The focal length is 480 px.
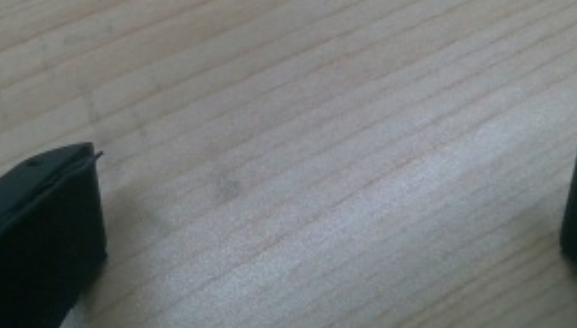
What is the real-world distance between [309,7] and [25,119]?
0.075 meters

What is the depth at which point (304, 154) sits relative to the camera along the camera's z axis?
0.106 m

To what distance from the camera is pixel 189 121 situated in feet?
0.359

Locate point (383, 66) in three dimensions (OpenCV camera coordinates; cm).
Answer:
(2.3, -2.4, 11.5)

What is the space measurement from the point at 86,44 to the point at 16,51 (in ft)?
0.058

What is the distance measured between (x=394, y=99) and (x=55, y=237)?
0.077 metres

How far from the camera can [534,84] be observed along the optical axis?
0.113 m

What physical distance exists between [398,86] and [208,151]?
0.156ft

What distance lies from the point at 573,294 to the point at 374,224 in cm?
4.1

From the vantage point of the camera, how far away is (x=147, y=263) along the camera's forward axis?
9.7 cm

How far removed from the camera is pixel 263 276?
96mm

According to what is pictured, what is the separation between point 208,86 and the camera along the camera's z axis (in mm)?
113

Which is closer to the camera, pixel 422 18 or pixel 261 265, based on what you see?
pixel 261 265

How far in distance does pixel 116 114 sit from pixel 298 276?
56 mm

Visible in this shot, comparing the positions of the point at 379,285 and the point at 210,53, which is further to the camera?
the point at 210,53

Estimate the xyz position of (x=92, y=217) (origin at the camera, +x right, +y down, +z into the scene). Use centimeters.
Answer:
(-3.4, 0.9, 8.3)

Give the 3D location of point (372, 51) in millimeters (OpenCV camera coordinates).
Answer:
(21, -28, 117)

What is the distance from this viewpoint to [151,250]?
0.321 ft

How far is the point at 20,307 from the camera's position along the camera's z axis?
66mm

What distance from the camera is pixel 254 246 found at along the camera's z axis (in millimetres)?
98

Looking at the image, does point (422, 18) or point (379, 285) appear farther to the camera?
point (422, 18)
